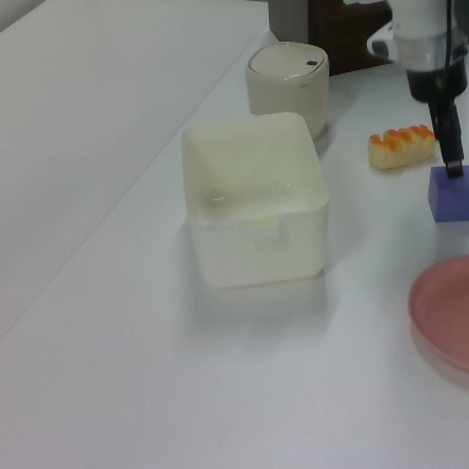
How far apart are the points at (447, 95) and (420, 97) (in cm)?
3.5
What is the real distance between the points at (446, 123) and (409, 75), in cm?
7.8
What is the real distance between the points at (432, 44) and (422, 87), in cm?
6.9
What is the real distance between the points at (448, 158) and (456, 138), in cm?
3.2
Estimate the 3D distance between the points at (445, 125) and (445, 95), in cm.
4.0
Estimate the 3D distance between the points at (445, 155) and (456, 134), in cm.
3.2
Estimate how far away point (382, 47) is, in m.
0.977
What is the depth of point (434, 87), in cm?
95.0
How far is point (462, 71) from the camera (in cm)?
95.0
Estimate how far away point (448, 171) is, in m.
1.011
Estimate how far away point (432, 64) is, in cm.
92.2
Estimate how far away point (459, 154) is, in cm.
96.4
